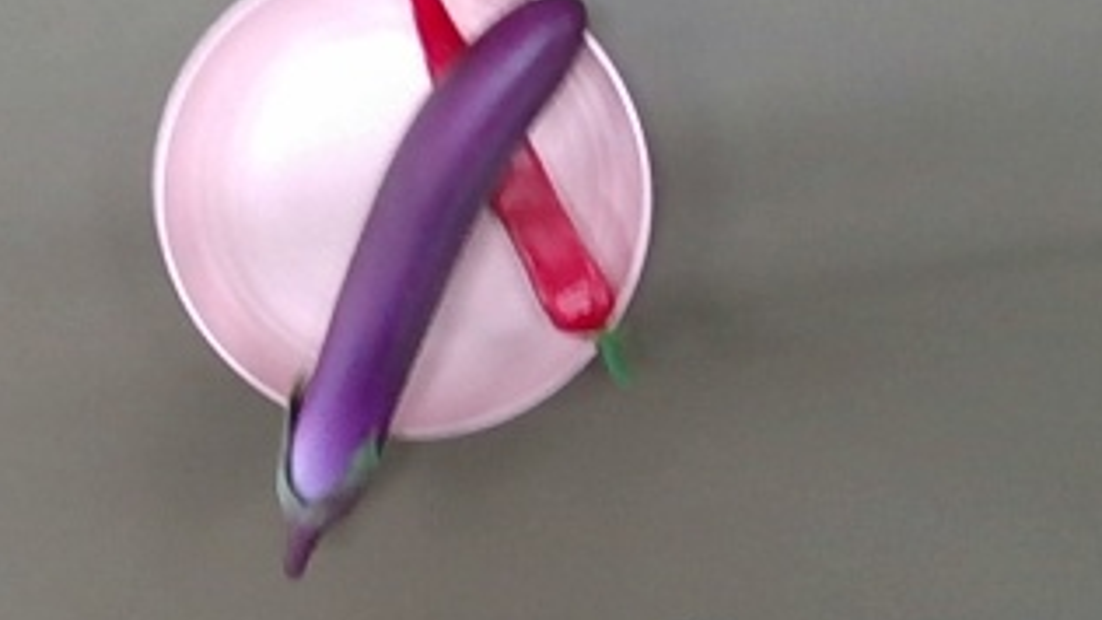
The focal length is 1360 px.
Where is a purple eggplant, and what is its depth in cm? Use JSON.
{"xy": [442, 169], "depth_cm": 50.7}
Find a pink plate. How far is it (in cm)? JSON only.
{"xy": [295, 96], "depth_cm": 55.8}
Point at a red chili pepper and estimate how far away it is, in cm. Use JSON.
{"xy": [575, 292], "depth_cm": 52.3}
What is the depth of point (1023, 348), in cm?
54.3
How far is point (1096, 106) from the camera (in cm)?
52.7
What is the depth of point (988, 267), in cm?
54.1
